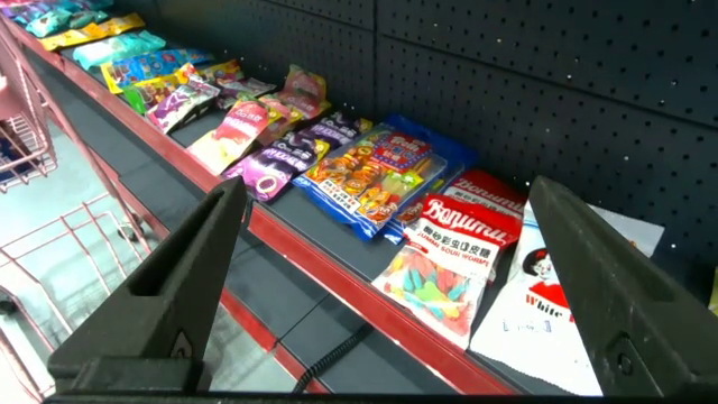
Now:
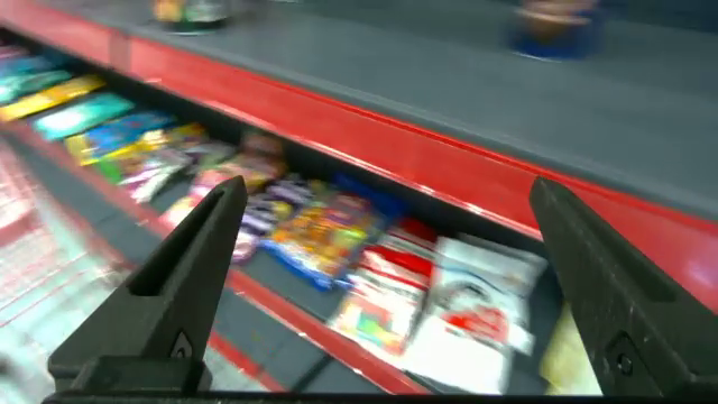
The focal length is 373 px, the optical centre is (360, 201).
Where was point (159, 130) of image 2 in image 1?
[194, 66]
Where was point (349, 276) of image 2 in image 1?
[400, 226]
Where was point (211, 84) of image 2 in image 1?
out of view
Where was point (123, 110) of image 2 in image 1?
[159, 46]
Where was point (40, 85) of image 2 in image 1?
[79, 22]
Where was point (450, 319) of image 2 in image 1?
[540, 288]
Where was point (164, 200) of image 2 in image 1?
[192, 132]
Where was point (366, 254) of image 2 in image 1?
[423, 202]
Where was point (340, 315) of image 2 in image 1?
[388, 273]
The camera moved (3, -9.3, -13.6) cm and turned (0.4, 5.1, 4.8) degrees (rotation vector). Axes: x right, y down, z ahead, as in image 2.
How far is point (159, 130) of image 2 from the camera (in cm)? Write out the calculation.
In image 1: (194, 66)
Lens distortion: small
With the camera's turn undone = (194, 66) rotated by (-0.4, -5.1, -4.8) degrees = (142, 79)
Shift in y = 79 - 130 = -51 px
Pixels from centre = 79 - 201 = -122 px
Depth = (focal length · move down - pixels from centre · move ahead) / shift = (373 · (-9.3) - (-122) · (-13.6)) / (-51) = (-3468.9 - 1659.2) / (-51) = -5128.1 / (-51) = 100.6 cm
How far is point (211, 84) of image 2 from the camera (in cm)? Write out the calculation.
In image 1: out of view, so can't triangulate
Estimated depth ≈ 33.1 cm
